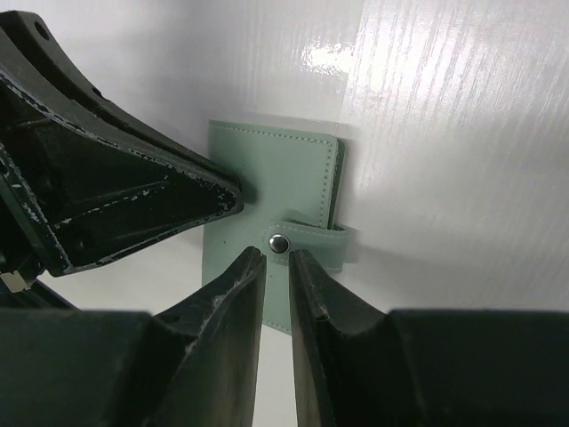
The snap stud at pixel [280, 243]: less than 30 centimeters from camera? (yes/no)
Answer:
Yes
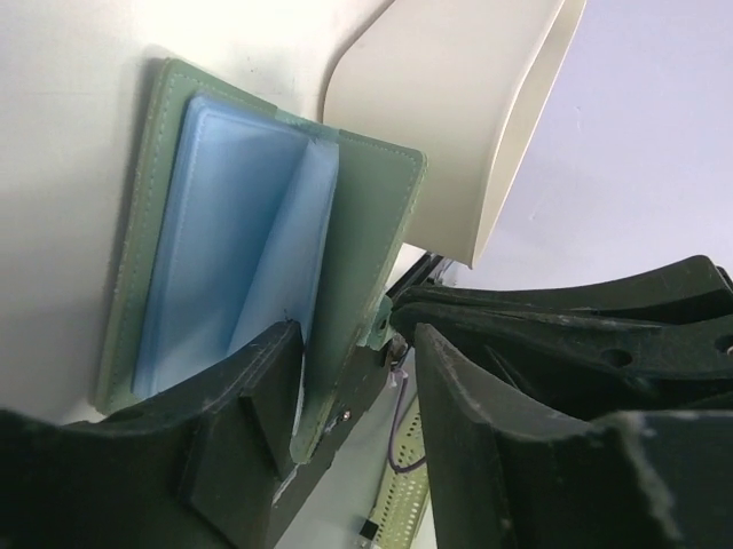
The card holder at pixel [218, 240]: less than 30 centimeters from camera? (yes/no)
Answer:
Yes
